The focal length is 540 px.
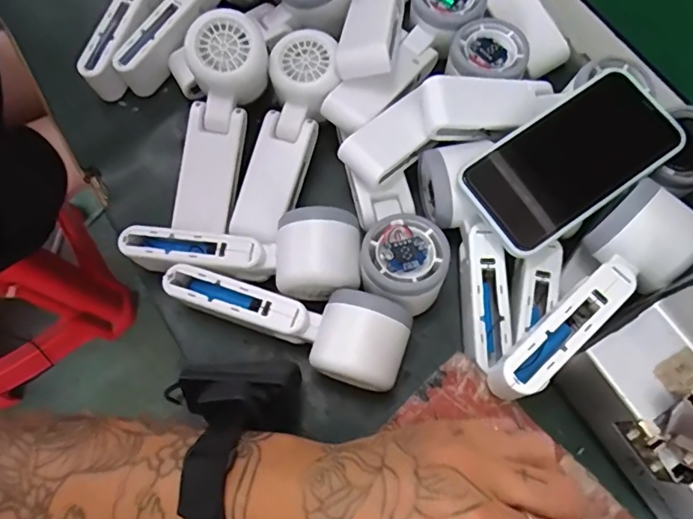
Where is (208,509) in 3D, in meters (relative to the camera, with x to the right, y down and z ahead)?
(-0.068, 0.124, 0.264)

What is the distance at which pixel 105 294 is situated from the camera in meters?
1.036

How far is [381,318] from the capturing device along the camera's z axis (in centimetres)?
34.9

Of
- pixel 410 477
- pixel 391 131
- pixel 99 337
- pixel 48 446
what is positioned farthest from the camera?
pixel 99 337

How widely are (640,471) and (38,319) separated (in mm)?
1182

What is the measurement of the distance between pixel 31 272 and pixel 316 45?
0.677 metres

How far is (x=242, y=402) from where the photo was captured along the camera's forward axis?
30.2cm

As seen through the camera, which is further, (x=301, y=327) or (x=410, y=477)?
(x=301, y=327)

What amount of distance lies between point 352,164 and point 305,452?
7.87 inches

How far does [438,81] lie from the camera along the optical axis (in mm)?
367

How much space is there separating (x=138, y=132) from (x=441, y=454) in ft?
1.136

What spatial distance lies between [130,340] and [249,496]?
0.938 meters

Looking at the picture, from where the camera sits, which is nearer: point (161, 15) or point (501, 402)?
point (501, 402)

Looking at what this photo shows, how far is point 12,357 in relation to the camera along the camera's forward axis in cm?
93.0

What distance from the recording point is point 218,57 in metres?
0.379

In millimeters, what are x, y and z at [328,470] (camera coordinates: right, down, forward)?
(-9, 107, 272)

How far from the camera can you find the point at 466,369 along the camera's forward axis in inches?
13.35

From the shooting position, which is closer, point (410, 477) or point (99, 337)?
point (410, 477)

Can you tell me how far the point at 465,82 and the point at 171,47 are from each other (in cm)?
23.8

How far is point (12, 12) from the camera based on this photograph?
1.706 feet

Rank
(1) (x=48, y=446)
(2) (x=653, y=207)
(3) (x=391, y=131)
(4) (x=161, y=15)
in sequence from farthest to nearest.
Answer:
(4) (x=161, y=15), (3) (x=391, y=131), (2) (x=653, y=207), (1) (x=48, y=446)

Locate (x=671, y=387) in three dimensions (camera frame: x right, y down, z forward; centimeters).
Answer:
(17.8, 7.0, 29.3)

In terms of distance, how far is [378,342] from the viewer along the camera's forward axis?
1.139ft
